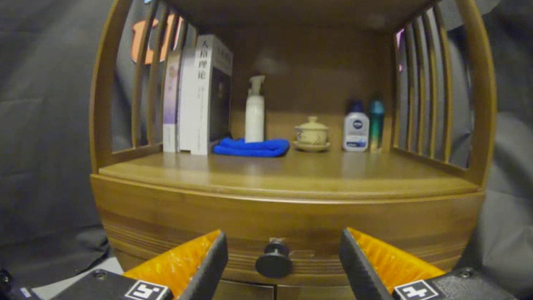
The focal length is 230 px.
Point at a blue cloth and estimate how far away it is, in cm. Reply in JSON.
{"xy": [231, 147], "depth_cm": 49.3}
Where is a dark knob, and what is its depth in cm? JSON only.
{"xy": [272, 264], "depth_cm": 21.4}
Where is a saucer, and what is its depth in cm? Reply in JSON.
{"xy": [301, 147], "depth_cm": 56.9}
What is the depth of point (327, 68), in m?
0.606
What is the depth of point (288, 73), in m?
0.614
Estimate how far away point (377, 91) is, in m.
0.607
